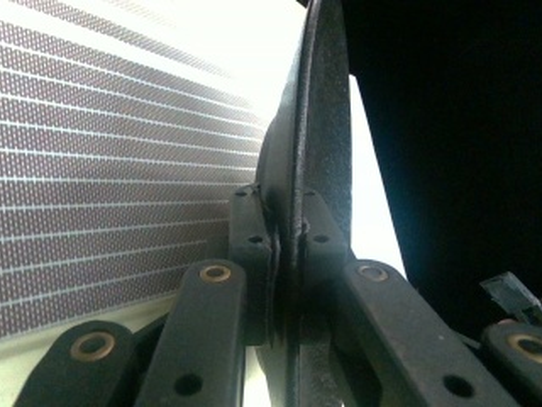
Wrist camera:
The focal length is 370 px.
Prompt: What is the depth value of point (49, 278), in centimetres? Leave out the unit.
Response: 14.9

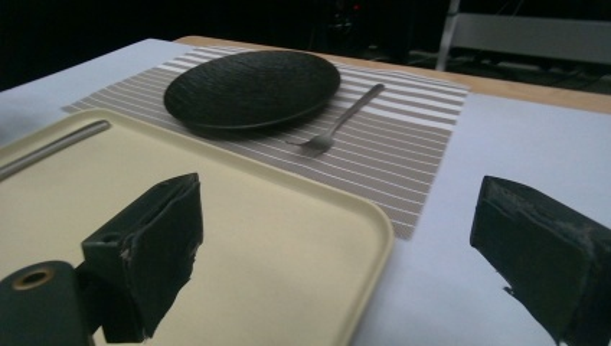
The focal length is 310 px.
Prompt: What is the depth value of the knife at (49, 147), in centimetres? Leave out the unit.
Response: 31.5

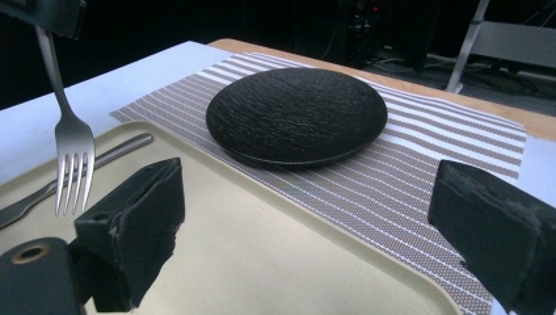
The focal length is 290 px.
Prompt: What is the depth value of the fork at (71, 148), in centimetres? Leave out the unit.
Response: 18.8

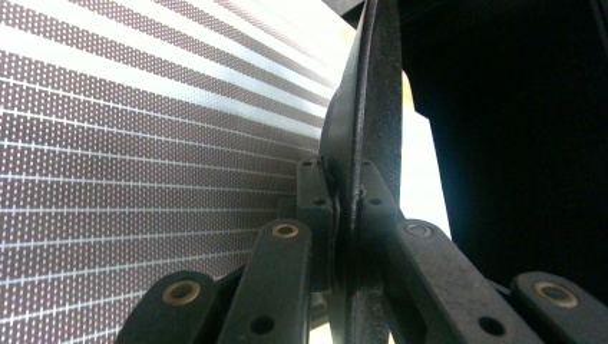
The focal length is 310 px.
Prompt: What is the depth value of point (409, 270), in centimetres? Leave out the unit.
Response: 6.2

